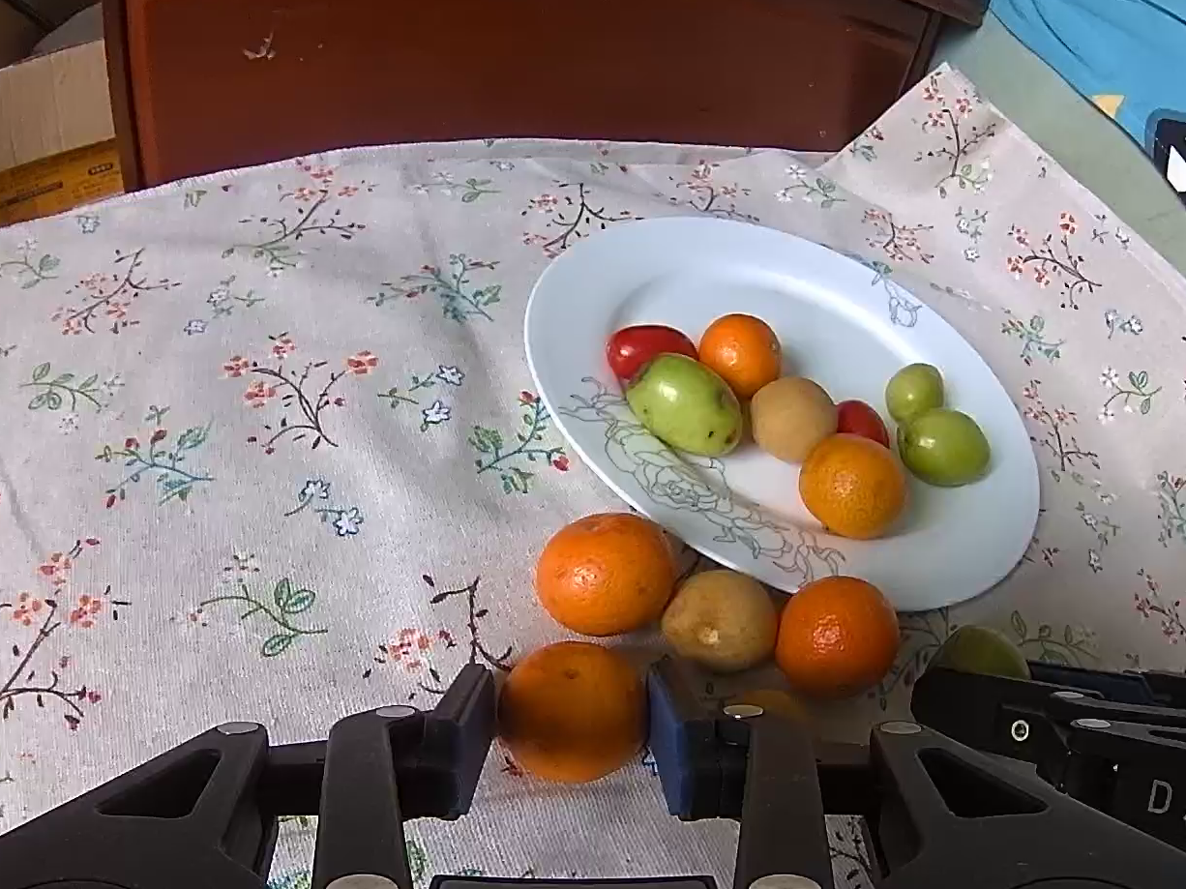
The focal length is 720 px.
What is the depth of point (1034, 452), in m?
0.28
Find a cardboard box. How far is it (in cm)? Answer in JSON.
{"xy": [37, 121], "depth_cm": 30.7}
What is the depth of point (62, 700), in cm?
14.5
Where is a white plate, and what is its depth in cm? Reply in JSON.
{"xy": [950, 574], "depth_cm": 20.6}
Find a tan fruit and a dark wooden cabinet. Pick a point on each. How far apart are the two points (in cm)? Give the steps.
Tan fruit: pixel (720, 618), depth ≈ 17.1 cm
Dark wooden cabinet: pixel (516, 23), depth ≈ 28.4 cm
Offset in the image plane ≈ 26.2 cm
Depth offset = 28.4 - 17.1 = 11.3 cm
Distance = sqrt(offset in the image plane^2 + depth offset^2) = sqrt(26.2^2 + 11.3^2) = 28.5 cm
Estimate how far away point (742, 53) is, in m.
0.33
